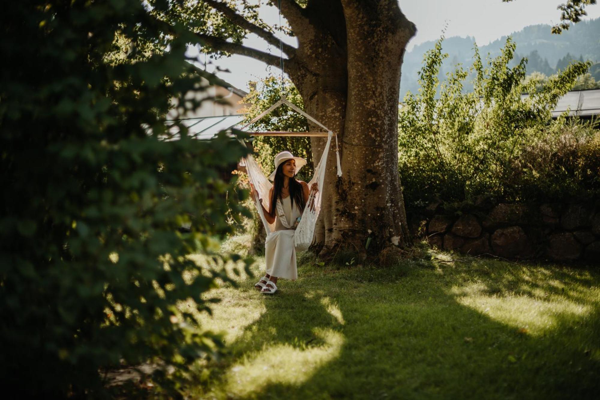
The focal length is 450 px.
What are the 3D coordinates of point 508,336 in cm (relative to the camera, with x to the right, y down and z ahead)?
(149, 98, 318)

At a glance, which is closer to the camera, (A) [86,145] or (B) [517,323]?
(A) [86,145]

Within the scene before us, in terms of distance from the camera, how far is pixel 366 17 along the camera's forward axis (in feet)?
18.2

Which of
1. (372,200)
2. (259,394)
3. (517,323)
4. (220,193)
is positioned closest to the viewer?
(220,193)

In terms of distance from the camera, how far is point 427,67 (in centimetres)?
719

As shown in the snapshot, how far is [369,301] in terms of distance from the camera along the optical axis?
4266mm

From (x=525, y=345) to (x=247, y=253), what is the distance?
540 cm

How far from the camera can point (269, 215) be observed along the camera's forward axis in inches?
197

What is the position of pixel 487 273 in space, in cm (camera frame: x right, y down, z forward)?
(230, 90, 547)

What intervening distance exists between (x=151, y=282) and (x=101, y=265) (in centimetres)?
64

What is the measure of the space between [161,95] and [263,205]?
3.27 m

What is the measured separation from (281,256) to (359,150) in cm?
188

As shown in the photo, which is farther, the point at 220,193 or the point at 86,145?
the point at 220,193

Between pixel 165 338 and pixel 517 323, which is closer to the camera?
pixel 165 338

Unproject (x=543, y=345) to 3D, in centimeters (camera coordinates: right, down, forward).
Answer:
(164, 98, 300)

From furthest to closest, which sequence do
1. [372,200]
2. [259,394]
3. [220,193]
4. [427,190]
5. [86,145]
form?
[427,190] > [372,200] > [259,394] > [220,193] > [86,145]

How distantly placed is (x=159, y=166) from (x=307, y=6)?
5.04 meters

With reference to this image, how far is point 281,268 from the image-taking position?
15.4 ft

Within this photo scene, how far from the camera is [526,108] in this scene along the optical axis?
22.4 feet

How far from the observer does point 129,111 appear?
198 centimetres

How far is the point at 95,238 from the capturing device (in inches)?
60.6

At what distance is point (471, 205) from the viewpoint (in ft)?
21.4

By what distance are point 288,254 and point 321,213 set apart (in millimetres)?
1587
